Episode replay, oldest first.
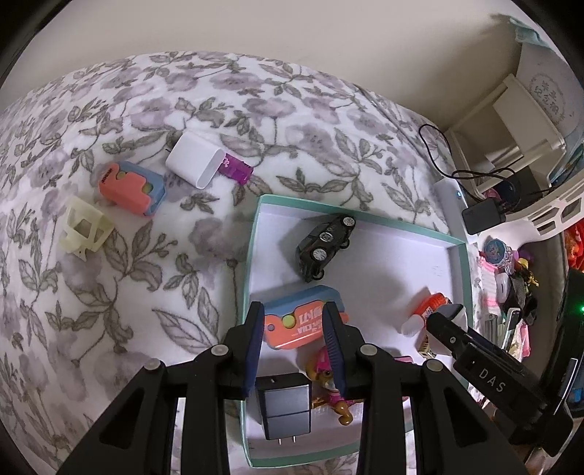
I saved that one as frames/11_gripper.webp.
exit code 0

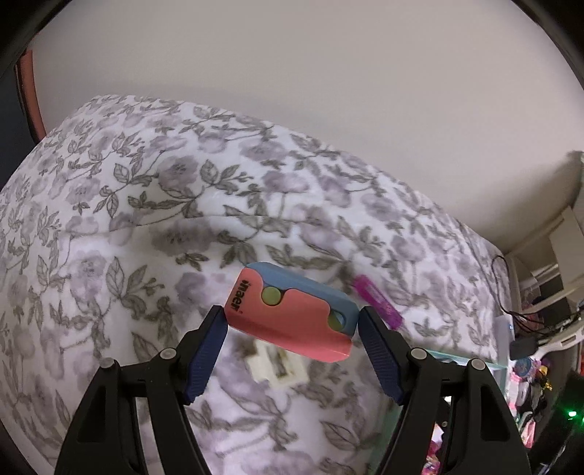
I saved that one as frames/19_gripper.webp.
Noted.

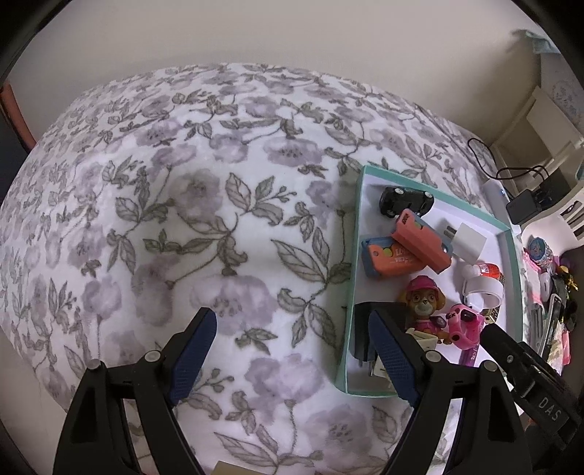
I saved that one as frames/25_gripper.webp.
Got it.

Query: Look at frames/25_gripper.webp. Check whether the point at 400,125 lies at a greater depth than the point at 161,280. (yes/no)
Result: yes
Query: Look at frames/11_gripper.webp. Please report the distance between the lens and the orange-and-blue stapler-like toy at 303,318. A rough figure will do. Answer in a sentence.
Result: By my estimate, the orange-and-blue stapler-like toy at 303,318 is 0.17m from the camera.
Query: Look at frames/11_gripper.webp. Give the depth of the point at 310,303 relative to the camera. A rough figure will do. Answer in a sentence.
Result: From the lens, the point at 310,303 is about 0.17m away.
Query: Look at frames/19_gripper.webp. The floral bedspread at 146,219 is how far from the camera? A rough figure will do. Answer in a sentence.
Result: The distance between the lens and the floral bedspread at 146,219 is 0.23m.
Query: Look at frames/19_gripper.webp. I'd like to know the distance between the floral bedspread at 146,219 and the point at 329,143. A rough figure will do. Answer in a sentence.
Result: The distance from the floral bedspread at 146,219 to the point at 329,143 is 0.33m.
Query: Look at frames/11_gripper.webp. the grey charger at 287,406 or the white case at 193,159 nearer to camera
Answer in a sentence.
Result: Comparing the grey charger at 287,406 with the white case at 193,159, the nearer to the camera is the grey charger.
